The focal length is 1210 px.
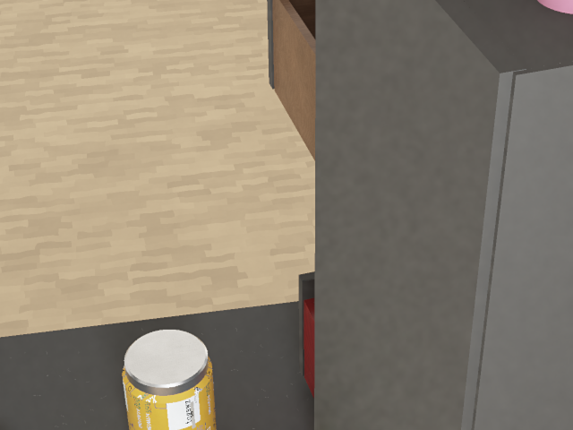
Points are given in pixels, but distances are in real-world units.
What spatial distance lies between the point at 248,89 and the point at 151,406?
2010mm

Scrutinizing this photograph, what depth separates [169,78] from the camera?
3.155 m

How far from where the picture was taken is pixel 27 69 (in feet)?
10.503

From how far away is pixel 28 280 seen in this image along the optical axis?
2.505 m

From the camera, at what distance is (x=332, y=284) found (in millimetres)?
1029

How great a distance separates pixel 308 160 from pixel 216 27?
709 millimetres

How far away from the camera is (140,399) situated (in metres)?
1.165

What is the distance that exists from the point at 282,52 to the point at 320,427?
0.365 meters

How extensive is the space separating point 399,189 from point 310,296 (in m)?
0.455

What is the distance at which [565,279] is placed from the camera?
723 millimetres

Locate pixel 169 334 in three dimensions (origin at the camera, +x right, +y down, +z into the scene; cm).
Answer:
(-11.7, 12.0, 120.8)

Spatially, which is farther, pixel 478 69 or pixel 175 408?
pixel 175 408

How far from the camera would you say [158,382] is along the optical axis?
115.3cm

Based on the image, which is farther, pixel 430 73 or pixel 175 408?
pixel 175 408

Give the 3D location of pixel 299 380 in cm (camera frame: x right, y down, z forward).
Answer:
(1.4, 18.3, 133.6)

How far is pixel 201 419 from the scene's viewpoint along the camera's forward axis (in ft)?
3.920

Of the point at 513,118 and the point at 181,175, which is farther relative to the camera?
the point at 181,175
